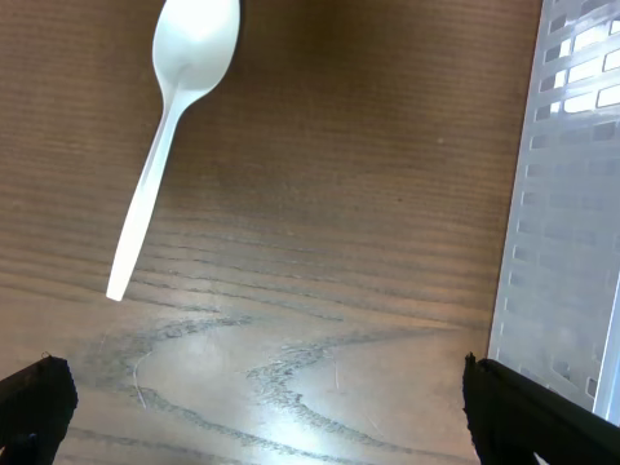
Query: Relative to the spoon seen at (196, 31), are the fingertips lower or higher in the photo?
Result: Lower.
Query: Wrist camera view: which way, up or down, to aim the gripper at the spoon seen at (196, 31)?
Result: Up.
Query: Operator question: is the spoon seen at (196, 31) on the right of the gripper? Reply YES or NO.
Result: NO.
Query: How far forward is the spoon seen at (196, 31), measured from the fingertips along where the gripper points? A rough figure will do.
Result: 15 cm.
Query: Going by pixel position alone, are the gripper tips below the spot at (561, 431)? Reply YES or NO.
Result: NO.
